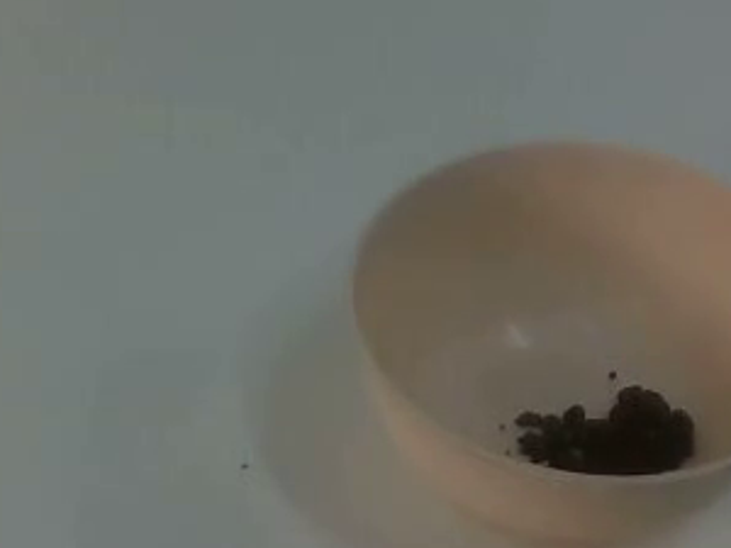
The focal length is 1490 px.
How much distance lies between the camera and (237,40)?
0.674 m

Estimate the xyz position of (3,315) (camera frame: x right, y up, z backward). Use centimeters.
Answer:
(-13.3, -1.5, -54.5)

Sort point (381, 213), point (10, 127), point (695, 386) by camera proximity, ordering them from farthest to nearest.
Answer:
point (10, 127), point (695, 386), point (381, 213)

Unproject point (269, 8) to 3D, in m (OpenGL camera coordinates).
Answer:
(-0.044, 0.120, -0.692)

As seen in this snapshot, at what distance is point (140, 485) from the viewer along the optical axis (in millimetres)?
492

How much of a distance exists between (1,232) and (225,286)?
9.3 centimetres

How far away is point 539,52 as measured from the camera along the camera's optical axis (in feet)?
2.210

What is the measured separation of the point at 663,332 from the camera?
53.9cm

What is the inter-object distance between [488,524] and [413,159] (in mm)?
189

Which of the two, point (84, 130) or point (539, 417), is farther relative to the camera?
point (84, 130)

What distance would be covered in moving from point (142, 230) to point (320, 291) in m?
0.077

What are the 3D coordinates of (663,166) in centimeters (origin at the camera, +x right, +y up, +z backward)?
(9.8, 3.5, -51.0)

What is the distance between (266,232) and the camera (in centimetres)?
58.4

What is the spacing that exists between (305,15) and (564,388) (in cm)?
24.3

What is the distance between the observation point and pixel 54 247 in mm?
572

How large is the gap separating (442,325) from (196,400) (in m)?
0.091

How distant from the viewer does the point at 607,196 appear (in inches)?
20.45

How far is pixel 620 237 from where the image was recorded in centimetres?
52.8

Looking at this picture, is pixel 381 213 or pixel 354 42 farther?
pixel 354 42

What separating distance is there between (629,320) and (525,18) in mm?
197

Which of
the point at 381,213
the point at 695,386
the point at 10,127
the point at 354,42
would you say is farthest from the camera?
the point at 354,42

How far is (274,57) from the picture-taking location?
664mm

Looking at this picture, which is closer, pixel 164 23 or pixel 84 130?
pixel 84 130
